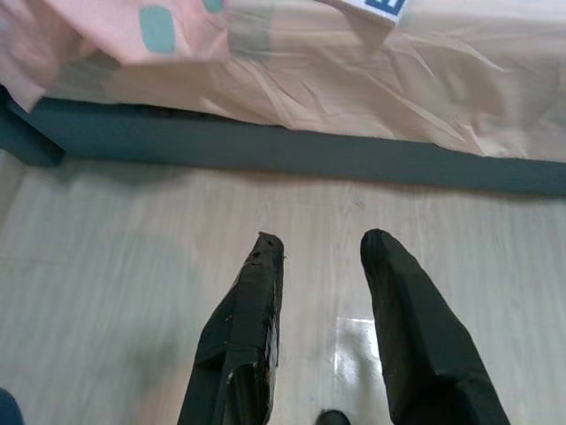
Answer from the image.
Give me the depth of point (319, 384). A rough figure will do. 65cm
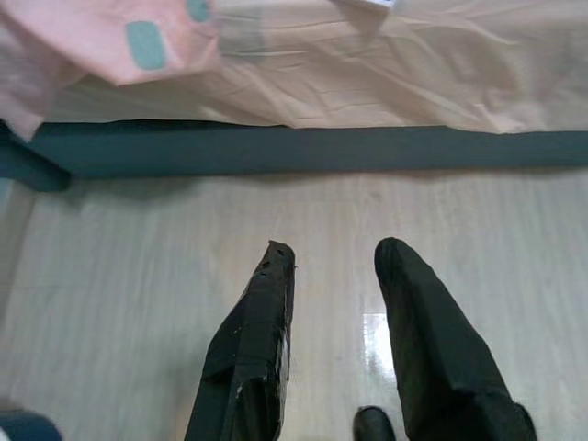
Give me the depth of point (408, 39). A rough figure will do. 45cm
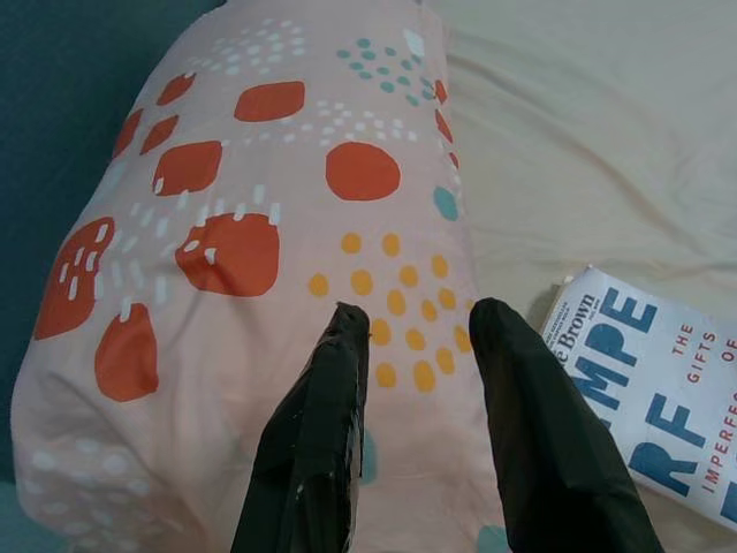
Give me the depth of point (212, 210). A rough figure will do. 31cm
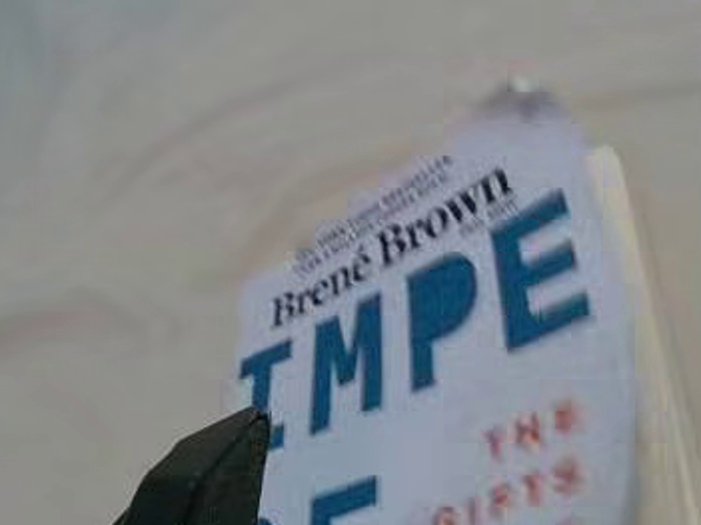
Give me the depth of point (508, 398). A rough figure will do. 21cm
